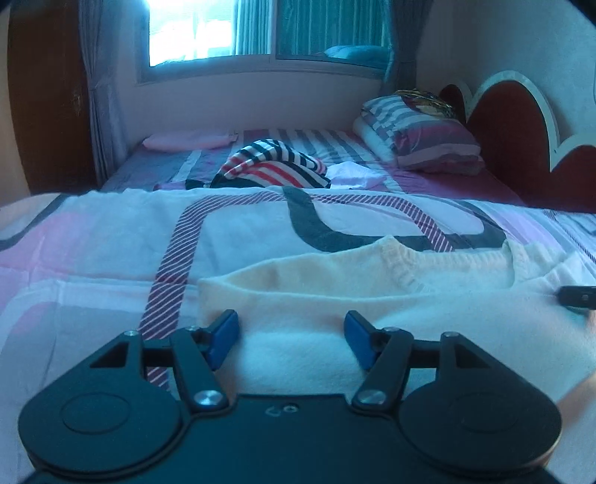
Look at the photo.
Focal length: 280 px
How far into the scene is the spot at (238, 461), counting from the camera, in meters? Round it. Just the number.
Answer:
0.04
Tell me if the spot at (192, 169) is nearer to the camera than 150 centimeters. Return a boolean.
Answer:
true
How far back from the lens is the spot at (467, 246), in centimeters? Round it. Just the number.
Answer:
22
